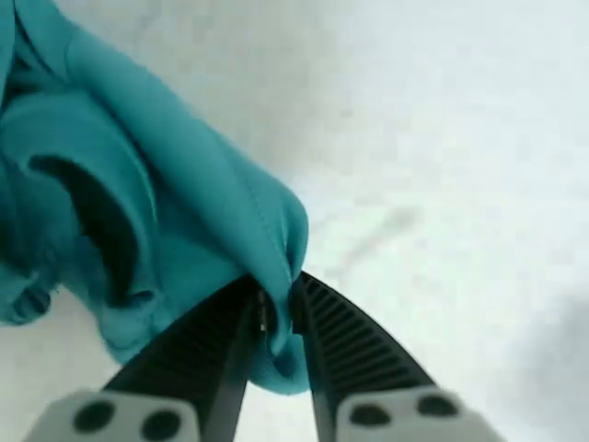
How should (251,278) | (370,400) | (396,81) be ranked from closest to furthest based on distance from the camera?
1. (370,400)
2. (251,278)
3. (396,81)

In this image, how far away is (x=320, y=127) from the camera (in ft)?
0.539

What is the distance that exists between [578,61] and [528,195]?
0.176 ft

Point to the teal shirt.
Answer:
[139,203]

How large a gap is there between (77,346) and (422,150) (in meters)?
0.168

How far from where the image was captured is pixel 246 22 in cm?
15.8

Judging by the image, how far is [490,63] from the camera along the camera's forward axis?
0.159 metres

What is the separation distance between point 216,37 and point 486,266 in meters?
0.143

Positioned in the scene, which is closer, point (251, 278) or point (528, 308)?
point (251, 278)

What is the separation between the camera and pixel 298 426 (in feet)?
0.634

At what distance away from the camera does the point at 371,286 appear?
0.178 m

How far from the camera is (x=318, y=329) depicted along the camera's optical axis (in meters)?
0.106

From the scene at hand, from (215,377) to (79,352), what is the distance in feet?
0.416

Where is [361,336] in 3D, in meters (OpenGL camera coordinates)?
(0.018, -0.030, -0.102)

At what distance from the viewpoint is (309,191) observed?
0.554 feet

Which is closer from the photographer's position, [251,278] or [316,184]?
[251,278]

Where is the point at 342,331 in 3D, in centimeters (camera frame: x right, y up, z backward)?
(1.3, -2.9, -10.5)

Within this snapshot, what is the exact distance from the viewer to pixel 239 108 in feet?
0.537
